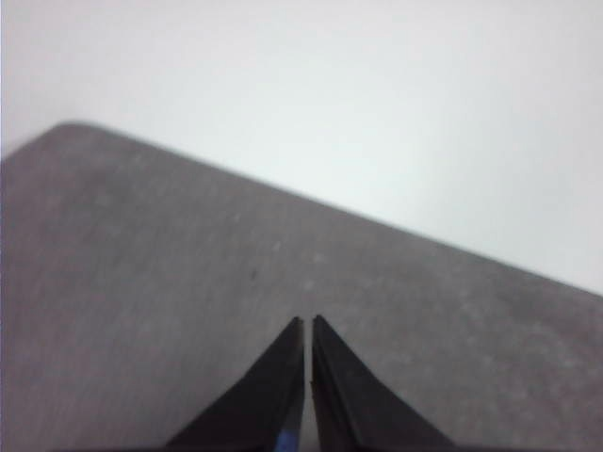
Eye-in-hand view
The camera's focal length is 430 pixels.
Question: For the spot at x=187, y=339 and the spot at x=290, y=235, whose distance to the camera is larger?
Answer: Of the spot at x=187, y=339 and the spot at x=290, y=235, the camera is farther from the spot at x=290, y=235.

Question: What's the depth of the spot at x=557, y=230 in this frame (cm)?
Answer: The spot at x=557, y=230 appears at a camera distance of 85.5 centimetres.

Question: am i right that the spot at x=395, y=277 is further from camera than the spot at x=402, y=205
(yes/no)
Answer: no

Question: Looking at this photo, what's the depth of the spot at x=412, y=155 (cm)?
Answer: Measured from the camera, the spot at x=412, y=155 is 76.7 centimetres away.

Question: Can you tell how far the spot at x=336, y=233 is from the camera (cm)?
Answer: The spot at x=336, y=233 has a depth from the camera of 73.4 centimetres.

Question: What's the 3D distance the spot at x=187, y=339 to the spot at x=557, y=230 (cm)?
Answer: The spot at x=187, y=339 and the spot at x=557, y=230 are 75.7 centimetres apart.

